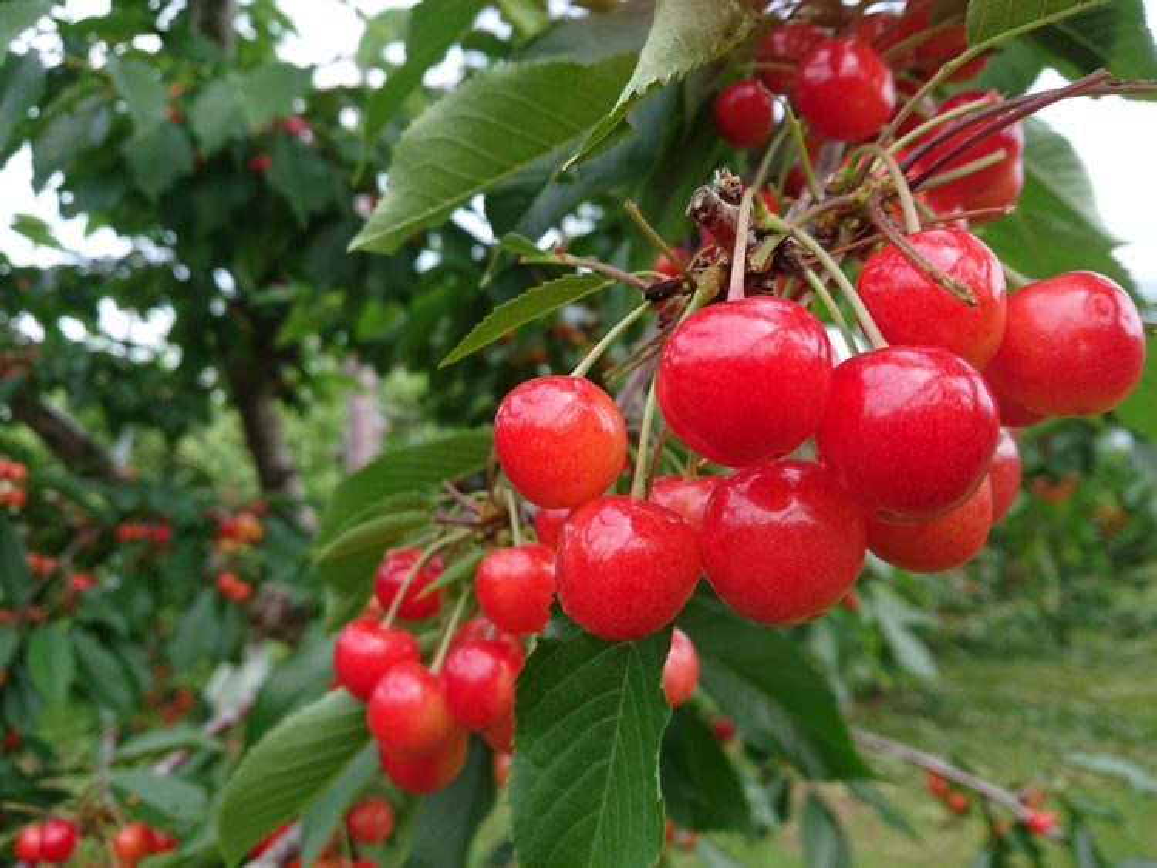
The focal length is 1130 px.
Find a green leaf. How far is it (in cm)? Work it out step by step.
Pixel: (485, 139)
Edge pixels: (352, 244), (630, 56)
Size in pixels = sqrt((630 - 352)^2 + (244 - 56)^2) = 336 px
True size ≈ 6.4 cm
Distance from the camera = focal length * true size / size in pixels = 1130 * 6.4 / 336 = 21.5 cm
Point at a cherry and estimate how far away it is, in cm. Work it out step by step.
Pixel: (745, 380)
Edge pixels: (668, 424), (826, 333)
Size in pixels = sqrt((826 - 668)^2 + (424 - 333)^2) = 182 px
True size ≈ 2.3 cm
Distance from the camera = focal length * true size / size in pixels = 1130 * 2.3 / 182 = 14.3 cm
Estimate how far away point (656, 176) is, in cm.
25.7
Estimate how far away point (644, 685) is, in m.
0.169
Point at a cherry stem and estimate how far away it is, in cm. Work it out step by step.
Pixel: (610, 339)
Edge pixels: (571, 375), (650, 302)
Size in pixels = sqrt((650 - 571)^2 + (375 - 302)^2) = 108 px
True size ≈ 1.6 cm
Distance from the camera = focal length * true size / size in pixels = 1130 * 1.6 / 108 = 16.7 cm
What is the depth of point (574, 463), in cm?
15.9
